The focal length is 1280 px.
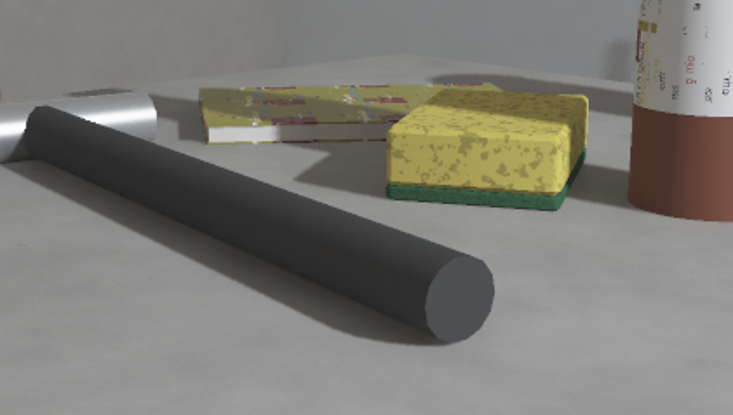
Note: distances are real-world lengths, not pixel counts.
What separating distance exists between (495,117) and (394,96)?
18.1 cm

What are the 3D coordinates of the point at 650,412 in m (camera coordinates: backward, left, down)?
(-0.314, -0.068, 0.049)

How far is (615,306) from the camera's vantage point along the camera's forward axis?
393 millimetres

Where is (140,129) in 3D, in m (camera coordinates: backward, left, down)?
(-0.609, 0.108, -0.037)

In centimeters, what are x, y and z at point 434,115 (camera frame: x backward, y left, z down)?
(-54.1, -2.8, -3.8)

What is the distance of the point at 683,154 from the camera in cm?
49.2

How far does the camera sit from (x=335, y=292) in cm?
39.0

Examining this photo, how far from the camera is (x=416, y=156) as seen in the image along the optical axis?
1.685 ft

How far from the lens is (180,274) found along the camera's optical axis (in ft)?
1.372

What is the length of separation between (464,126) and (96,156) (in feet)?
0.488

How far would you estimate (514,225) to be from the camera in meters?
0.484

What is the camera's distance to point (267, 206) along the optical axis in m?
0.416

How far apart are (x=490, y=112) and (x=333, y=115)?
12.4 cm

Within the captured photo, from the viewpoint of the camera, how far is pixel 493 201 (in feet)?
1.672

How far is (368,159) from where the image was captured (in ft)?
1.963
